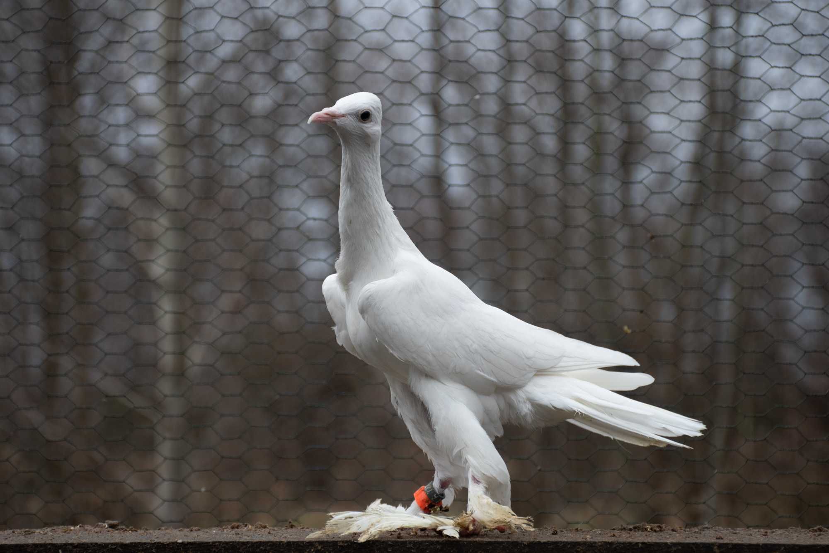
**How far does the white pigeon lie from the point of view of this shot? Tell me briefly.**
Looks like 68.5 cm.

